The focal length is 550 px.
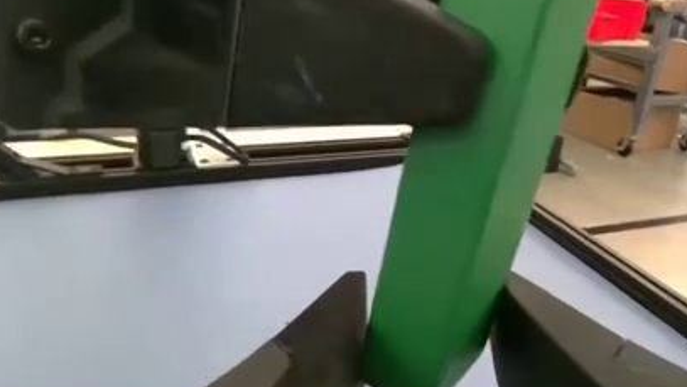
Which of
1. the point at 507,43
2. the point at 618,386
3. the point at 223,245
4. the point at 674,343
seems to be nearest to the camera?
the point at 618,386

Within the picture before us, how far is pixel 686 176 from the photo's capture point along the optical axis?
3.06 m

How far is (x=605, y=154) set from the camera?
328.2 cm

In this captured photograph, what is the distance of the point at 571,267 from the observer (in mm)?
485

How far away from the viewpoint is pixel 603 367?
0.06 m

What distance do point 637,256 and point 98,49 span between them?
249.9 cm

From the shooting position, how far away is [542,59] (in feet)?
0.26

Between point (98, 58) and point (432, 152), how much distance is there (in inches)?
2.42

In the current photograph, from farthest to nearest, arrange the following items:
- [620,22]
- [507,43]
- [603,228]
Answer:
[620,22], [603,228], [507,43]

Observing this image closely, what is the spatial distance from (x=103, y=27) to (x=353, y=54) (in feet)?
0.15

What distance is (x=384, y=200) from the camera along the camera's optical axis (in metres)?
0.59

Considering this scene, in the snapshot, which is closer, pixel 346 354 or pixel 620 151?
pixel 346 354

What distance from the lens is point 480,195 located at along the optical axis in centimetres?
8.2

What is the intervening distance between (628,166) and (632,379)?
3491 mm

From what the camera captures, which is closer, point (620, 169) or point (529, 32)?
point (529, 32)

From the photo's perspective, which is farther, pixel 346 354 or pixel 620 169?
pixel 620 169

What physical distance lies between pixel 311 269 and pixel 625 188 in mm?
2826

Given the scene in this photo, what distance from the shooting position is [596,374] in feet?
0.20

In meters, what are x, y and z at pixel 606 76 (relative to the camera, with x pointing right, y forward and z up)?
(1.700, 3.413, 0.750)

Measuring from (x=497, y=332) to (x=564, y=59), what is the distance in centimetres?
4.7

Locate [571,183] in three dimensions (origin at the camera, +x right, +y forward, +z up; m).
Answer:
(1.213, 2.825, 0.053)

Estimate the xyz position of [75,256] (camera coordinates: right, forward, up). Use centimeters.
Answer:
(-22.1, 45.8, -5.2)

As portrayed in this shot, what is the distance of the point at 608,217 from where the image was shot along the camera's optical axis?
2.49m
